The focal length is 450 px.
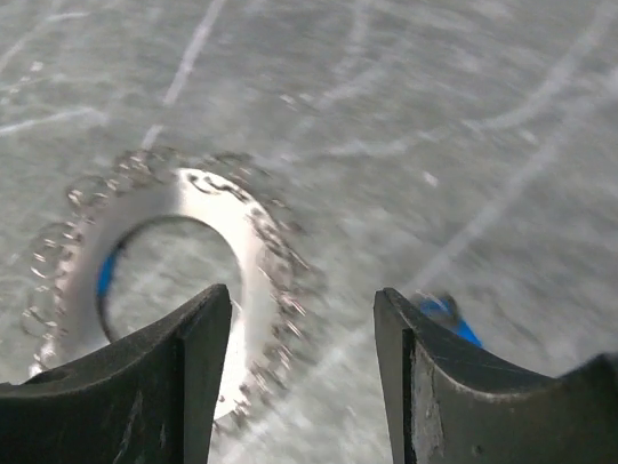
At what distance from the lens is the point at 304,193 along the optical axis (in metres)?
0.247

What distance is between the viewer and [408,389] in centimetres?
9.1

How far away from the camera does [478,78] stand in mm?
239

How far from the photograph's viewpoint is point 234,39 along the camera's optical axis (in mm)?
272

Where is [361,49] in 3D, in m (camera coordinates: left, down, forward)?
(-0.030, -0.103, 0.255)

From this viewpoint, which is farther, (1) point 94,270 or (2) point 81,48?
(2) point 81,48

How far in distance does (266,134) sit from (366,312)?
0.114 metres

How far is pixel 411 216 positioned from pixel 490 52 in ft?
0.327

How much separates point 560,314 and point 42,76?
0.337 m

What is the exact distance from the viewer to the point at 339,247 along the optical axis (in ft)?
0.780

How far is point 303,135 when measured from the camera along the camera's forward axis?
0.829 ft

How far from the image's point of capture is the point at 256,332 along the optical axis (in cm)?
23.9

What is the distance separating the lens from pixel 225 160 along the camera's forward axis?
259 mm

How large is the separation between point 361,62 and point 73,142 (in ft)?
0.600

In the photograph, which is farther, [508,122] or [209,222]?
[209,222]

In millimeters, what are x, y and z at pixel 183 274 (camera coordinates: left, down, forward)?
(70, 24, 252)

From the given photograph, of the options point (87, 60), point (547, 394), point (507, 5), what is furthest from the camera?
point (87, 60)

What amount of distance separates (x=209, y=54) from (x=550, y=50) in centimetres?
19.2

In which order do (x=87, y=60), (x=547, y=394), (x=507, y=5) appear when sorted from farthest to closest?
1. (x=87, y=60)
2. (x=507, y=5)
3. (x=547, y=394)

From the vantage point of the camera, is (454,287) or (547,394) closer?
(547,394)

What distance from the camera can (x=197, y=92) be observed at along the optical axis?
0.271m

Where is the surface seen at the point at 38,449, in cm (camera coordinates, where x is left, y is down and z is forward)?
(3.1, 2.5, 5.1)

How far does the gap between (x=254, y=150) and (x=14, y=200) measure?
0.158 metres
